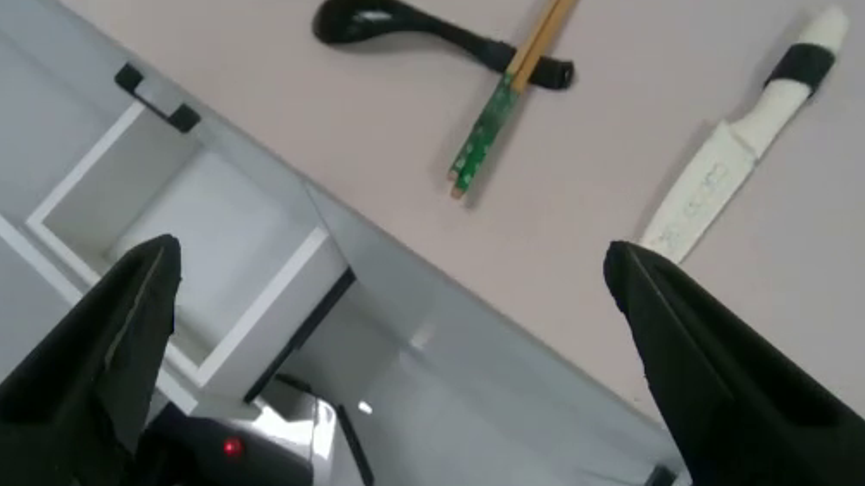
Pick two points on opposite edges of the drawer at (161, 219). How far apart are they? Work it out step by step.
Real span: about 33.9 cm
Endpoints: (89, 151), (291, 341)
Span in pixels = sqrt((291 - 89)^2 + (341 - 151)^2) = 277 px
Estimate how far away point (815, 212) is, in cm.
33.2
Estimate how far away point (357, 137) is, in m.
0.372
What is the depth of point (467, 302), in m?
0.341
